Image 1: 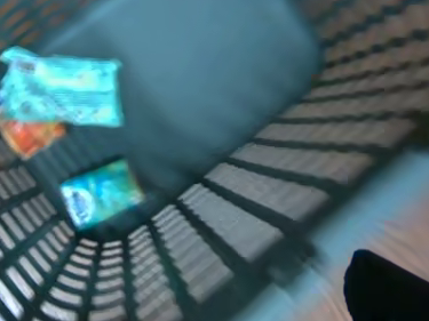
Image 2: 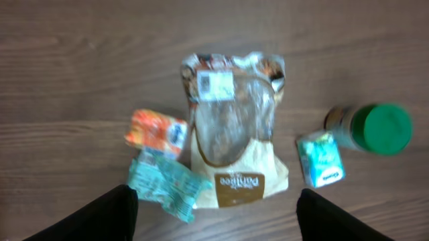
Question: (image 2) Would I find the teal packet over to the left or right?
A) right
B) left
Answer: A

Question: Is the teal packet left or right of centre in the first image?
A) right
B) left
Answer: B

